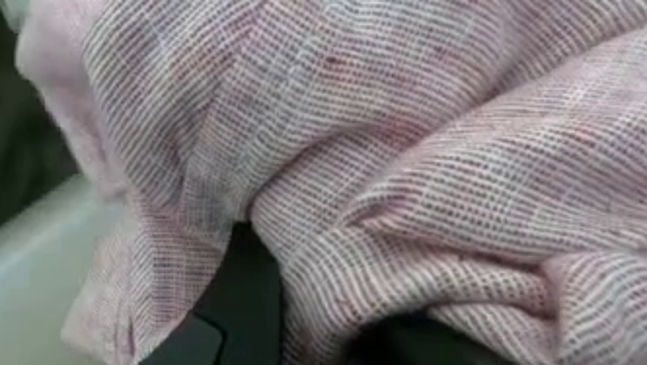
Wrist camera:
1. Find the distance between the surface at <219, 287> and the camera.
0.082 m
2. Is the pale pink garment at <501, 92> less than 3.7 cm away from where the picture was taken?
no
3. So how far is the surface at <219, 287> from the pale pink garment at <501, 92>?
0.047 m
